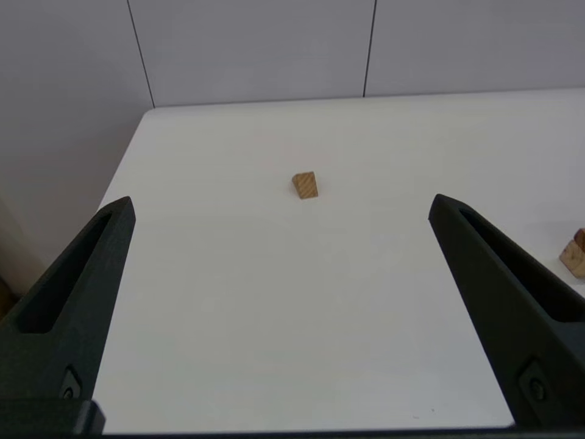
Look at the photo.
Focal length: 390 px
Prompt: Camera-to-point 286,399 range? A rough figure will do.
Response: 13 inches from the camera.

Prompt: Is point 141,213 nearer the camera than point 36,210 is? Write 1 for yes and 0 for no.
Response: 1

Prompt: Would you say point 348,49 or point 454,184 is farther from the camera?
Response: Point 348,49 is deeper.

Prompt: Say which is more distant from the camera: point 544,178 or point 156,105.
Response: Point 156,105 is farther.

